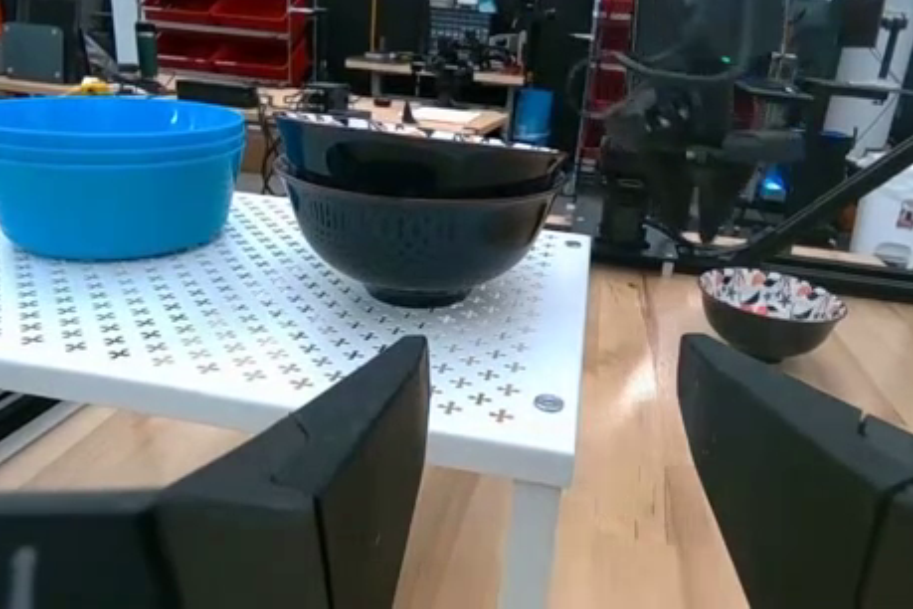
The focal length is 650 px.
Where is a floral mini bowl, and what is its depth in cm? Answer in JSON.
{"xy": [788, 331], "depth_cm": 50.8}
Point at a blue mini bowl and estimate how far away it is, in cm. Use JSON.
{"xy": [32, 154], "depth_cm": 25.2}
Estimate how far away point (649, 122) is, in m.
0.51
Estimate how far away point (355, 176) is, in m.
0.22
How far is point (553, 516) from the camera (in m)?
0.19
